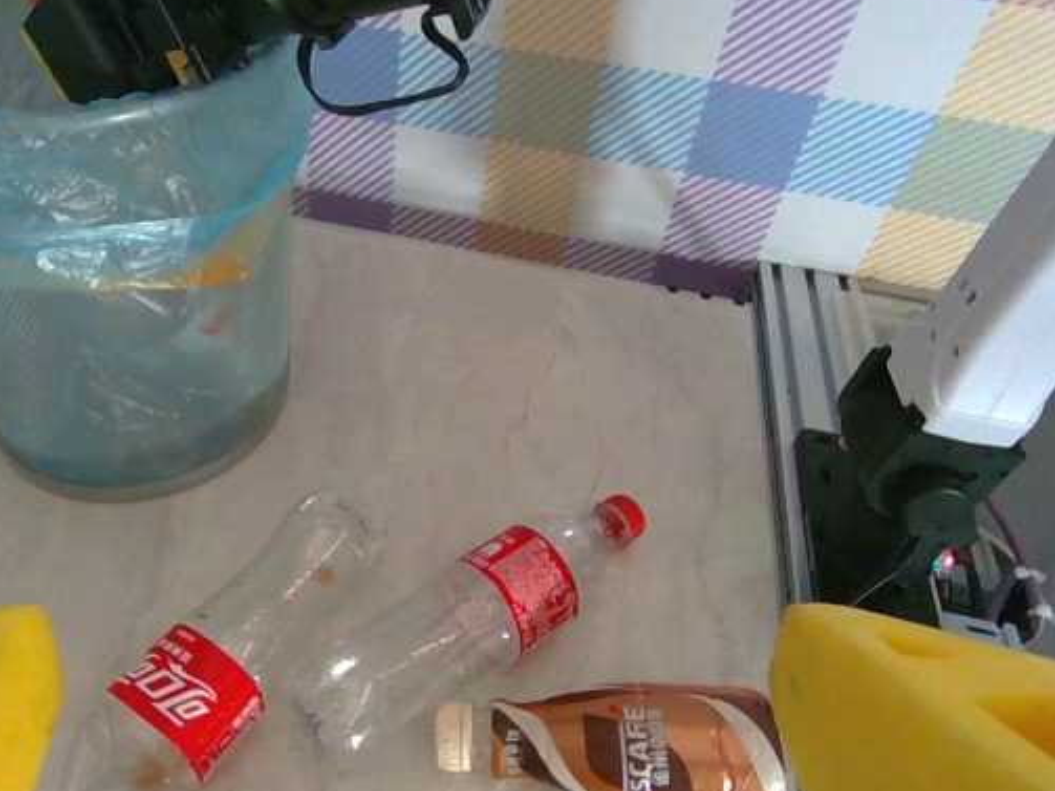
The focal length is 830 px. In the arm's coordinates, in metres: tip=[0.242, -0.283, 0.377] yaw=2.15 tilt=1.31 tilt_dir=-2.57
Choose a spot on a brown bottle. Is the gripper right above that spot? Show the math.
Brown bottle: pixel (684, 750)
Where the gripper would land: below the image
Error right in the image: about 0.136 m
Error up in the image: about 0.115 m
Image right, in the arm's axes = (cos(yaw), sin(yaw)) = (cos(2.15), sin(2.15)) = (-0.547, 0.837)
Image up, in the arm's axes = (-sin(yaw), cos(yaw)) = (-0.837, -0.547)
Move = error right * image right + error up * image up = 0.136 * (-0.547, 0.837) + 0.115 * (-0.837, -0.547) = (-0.171, 0.051) m
New position = tip + move = (0.242, -0.283) + (-0.171, 0.051) = (0.071, -0.232) m
Distance to move = sqrt((-0.171)^2 + 0.051^2) = 0.178 m
Lined up (within 0.02 m)? 0.178 >= 0.02, so no
